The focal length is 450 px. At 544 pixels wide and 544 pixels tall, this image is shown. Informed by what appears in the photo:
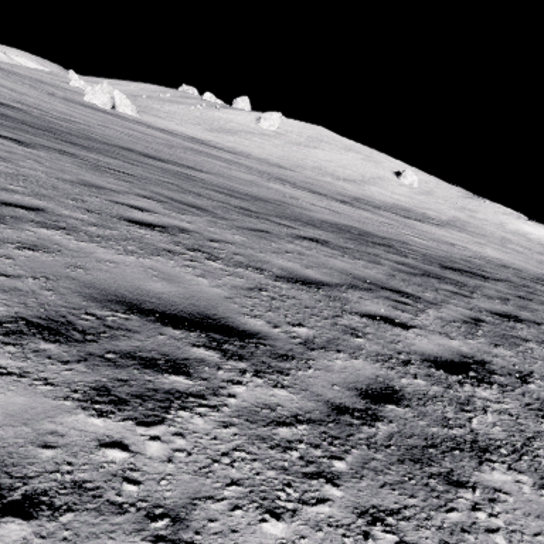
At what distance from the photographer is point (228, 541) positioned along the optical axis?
150cm

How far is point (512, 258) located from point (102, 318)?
33.2 metres

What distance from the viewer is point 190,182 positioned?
13.5m

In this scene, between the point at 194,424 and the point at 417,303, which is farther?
the point at 417,303

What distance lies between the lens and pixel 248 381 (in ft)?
8.59

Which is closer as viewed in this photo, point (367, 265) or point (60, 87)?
point (367, 265)

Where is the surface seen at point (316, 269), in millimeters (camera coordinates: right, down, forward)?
(668, -29, 6438)

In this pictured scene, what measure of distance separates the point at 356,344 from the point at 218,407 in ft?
5.85

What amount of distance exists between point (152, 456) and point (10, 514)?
0.48m

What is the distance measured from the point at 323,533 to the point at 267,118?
77767mm

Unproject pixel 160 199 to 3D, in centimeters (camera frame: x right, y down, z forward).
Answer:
(-191, -130, 853)

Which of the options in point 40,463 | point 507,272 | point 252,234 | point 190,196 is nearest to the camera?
point 40,463

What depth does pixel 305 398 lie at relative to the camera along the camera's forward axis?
2.59 m

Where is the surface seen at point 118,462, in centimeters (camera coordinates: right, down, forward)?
(-54, 70, 175)

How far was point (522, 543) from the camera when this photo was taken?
1801mm

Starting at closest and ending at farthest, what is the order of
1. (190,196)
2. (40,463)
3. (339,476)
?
(40,463)
(339,476)
(190,196)

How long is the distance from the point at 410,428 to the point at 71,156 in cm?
1008

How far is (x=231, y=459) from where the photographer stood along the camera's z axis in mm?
1908

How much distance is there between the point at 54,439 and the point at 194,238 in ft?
14.4

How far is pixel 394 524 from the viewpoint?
5.71ft

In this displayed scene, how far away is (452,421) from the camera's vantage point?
2.80m

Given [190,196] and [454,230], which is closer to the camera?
[190,196]

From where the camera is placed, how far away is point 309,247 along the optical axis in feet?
27.2
